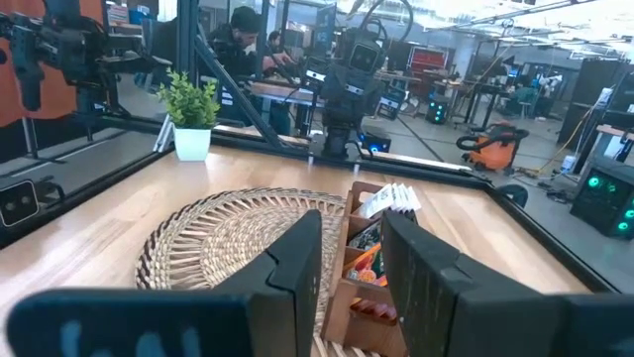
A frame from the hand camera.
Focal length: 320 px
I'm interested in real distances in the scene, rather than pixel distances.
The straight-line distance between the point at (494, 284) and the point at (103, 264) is 369 millimetres.
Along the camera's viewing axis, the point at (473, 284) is 62 millimetres out.
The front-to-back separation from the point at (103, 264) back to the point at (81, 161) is 223 millimetres.
